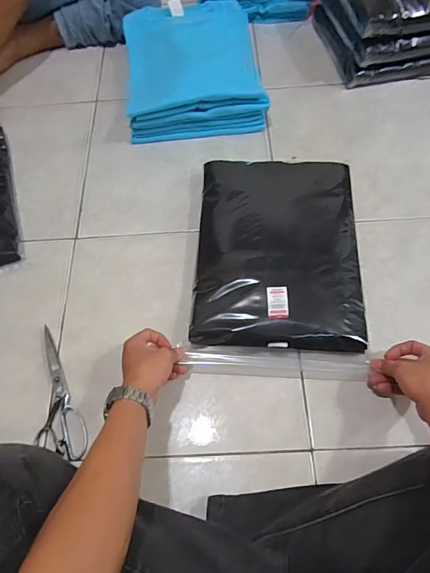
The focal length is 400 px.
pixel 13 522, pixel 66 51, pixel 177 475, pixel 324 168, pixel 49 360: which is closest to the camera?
pixel 13 522

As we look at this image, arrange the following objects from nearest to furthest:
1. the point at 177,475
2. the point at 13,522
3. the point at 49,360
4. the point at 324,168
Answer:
1. the point at 13,522
2. the point at 177,475
3. the point at 49,360
4. the point at 324,168

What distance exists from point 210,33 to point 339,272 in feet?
2.04

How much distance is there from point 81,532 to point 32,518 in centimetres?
7.7

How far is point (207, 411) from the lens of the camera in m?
0.61

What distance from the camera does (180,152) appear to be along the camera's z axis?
83.9cm

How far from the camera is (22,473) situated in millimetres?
396

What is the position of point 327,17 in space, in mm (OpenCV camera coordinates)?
(264, -632, 937)

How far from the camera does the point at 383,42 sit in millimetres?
840

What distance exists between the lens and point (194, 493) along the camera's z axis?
0.56 meters

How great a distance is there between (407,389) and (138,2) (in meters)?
0.99

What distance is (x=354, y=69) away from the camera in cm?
86.9

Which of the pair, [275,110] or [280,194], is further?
[275,110]

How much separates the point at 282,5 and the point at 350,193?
1.983 feet

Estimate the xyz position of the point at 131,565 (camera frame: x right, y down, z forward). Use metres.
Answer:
(-0.081, 0.271, 0.386)

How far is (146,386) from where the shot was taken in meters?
0.50

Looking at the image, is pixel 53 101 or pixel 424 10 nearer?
pixel 424 10

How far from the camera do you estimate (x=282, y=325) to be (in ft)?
2.01

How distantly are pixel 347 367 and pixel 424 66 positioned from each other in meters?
0.74

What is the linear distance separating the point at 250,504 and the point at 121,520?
22.0 centimetres

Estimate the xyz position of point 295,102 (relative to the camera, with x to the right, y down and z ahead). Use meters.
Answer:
(0.180, -0.411, 0.891)

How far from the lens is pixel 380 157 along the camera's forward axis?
31.81 inches

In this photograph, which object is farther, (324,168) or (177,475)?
(324,168)
